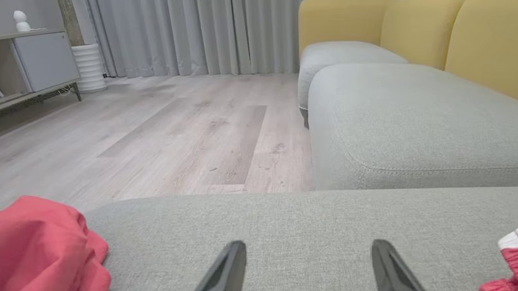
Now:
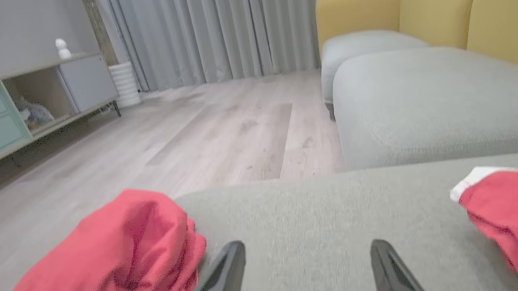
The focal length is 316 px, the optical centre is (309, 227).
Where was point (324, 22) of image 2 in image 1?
[306, 27]
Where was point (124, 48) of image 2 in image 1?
[92, 29]
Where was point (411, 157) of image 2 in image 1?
[384, 178]
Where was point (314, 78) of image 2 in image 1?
[292, 82]
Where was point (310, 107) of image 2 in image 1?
[285, 111]
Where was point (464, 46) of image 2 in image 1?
[442, 66]
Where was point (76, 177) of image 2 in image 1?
[18, 162]
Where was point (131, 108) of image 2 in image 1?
[93, 93]
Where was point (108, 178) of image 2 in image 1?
[55, 167]
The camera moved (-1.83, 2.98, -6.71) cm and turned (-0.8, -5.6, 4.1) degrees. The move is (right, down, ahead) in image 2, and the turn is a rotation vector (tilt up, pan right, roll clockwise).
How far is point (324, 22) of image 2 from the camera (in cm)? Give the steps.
In image 1: (306, 27)
Lens distortion: small
With the camera's turn undone = (306, 27) rotated by (0.8, 5.6, -4.1) degrees = (322, 20)
Parallax in x = 322 - 324 = -2 px, too small to triangulate
Estimated depth ~ 260.2 cm
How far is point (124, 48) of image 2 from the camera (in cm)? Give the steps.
In image 1: (92, 29)
Lens distortion: too large to triangulate
Estimated depth ~ 325.4 cm
